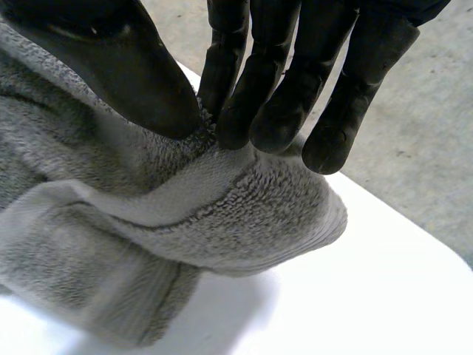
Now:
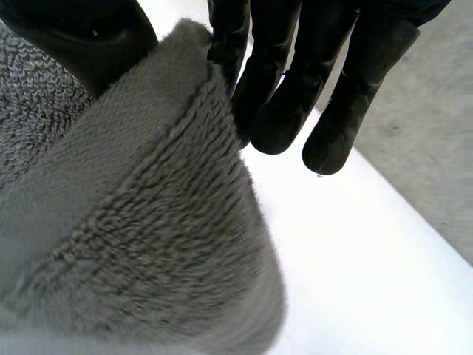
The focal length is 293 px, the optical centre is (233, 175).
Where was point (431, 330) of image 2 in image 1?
[367, 253]
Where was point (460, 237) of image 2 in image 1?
[381, 189]
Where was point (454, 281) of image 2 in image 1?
[382, 220]
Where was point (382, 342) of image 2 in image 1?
[329, 262]
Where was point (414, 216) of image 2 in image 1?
[343, 179]
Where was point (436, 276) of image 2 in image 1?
[367, 218]
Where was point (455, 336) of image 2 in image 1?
[386, 254]
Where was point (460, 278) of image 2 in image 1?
[387, 218]
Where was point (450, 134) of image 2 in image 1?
hidden
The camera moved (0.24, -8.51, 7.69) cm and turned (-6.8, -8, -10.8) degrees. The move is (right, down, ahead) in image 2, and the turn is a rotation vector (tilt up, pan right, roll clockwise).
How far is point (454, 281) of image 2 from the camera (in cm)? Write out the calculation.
In image 1: (382, 220)
Lens distortion: small
With the camera's turn undone = (382, 220) rotated by (6.8, 8, 10.8) degrees = (425, 220)
Parallax in y = 220 - 281 = -61 px
Pixels from centre = 220 - 175 = 45 px
Depth = (focal length · move down - pixels from centre · move ahead) / parallax = (293 · (-8.51) - 45 · 7.69) / (-61) = (-2493.43 - 346.05) / (-61) = -2839.48 / (-61) = 46.5 cm
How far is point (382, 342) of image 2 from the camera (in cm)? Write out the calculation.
In image 1: (329, 262)
Lens distortion: small
With the camera's turn undone = (329, 262) rotated by (6.8, 8, 10.8) degrees = (357, 249)
Parallax in y = 249 - 342 = -93 px
Pixels from centre = 249 - 175 = 74 px
Depth = (focal length · move down - pixels from centre · move ahead) / parallax = (293 · (-8.51) - 74 · 7.69) / (-93) = (-2493.43 - 569.06) / (-93) = -3062.49 / (-93) = 32.9 cm
